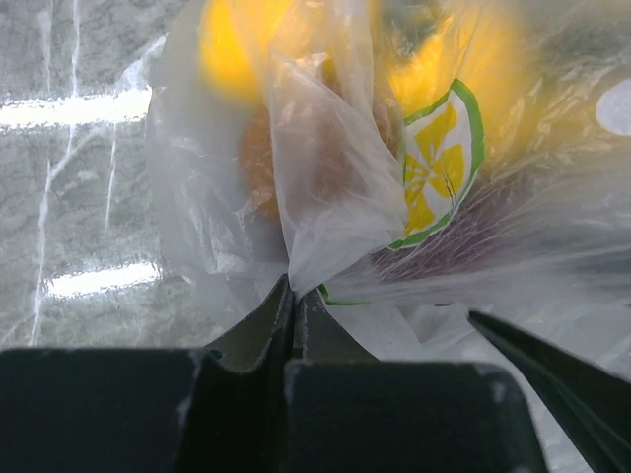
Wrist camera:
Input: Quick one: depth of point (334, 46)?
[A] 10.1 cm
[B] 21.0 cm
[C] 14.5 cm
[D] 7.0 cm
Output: [B] 21.0 cm
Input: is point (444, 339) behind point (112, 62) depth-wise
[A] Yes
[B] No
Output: [A] Yes
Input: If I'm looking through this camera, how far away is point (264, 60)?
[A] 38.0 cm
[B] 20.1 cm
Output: [B] 20.1 cm
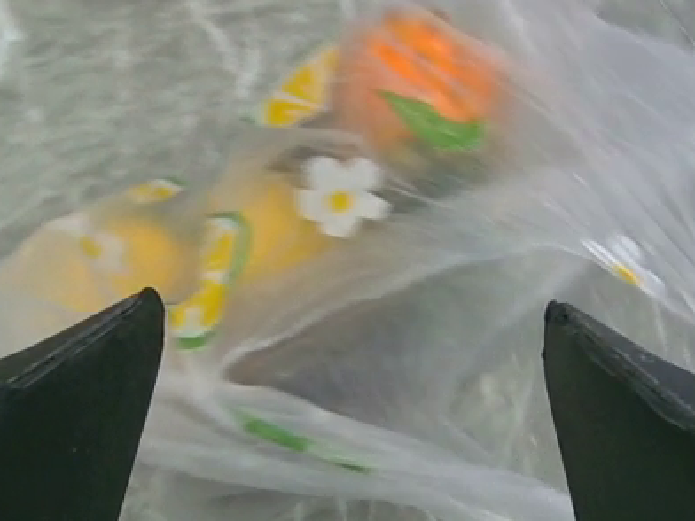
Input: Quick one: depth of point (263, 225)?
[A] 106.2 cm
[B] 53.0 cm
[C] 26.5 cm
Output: [C] 26.5 cm
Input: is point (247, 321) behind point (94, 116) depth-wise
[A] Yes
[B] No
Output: [B] No
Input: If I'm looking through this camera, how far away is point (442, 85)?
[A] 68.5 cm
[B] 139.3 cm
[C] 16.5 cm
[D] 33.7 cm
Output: [D] 33.7 cm
